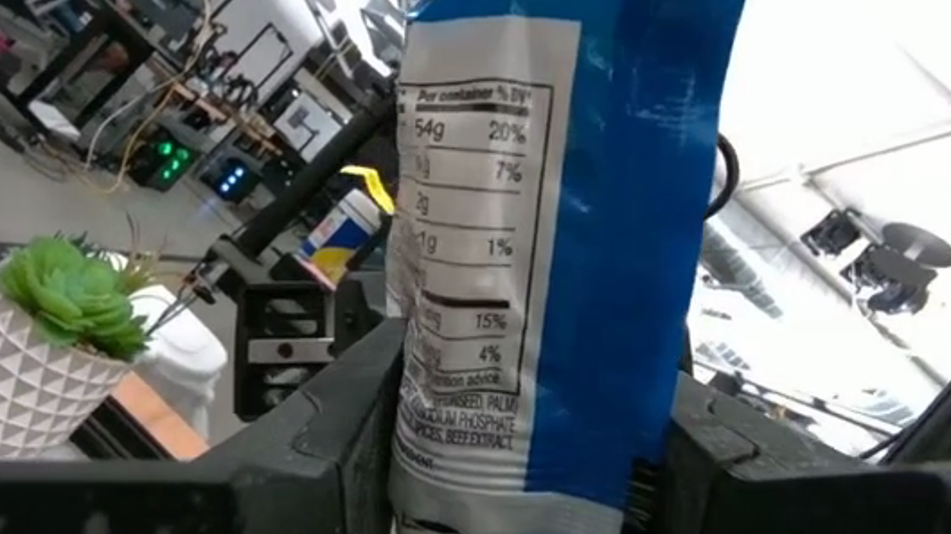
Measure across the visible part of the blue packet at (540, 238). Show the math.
True span ≈ 3.6 cm
Edges: (397, 211), (695, 269)
Apparent span = √((695 - 397)² + (269 - 211)²) = 304 px
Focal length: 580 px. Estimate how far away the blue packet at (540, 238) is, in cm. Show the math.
Depth = focal length · true span / apparent span = 580 · 3.6 / 304 = 6.9 cm
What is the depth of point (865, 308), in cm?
347.6
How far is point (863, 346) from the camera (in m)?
3.731
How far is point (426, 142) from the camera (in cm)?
6.9
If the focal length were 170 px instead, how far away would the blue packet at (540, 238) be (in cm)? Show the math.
Depth = focal length · true span / apparent span = 170 · 3.6 / 304 = 2.0 cm
